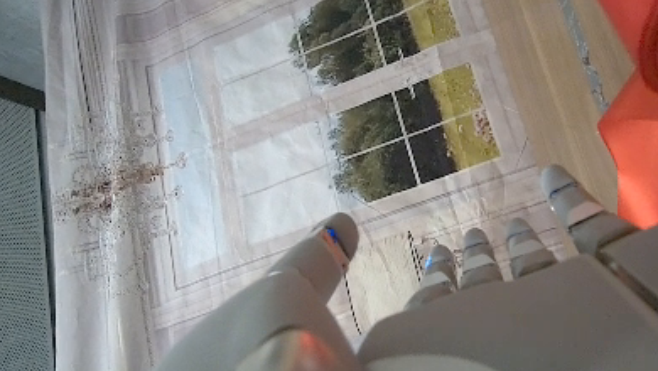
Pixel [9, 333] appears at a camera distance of 129 cm.
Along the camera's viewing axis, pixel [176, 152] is 72 cm out.
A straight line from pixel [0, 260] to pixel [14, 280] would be 7 cm long.
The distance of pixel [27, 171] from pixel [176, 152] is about 110 cm.
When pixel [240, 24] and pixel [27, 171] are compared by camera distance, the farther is pixel [27, 171].
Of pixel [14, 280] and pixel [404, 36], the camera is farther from pixel [14, 280].
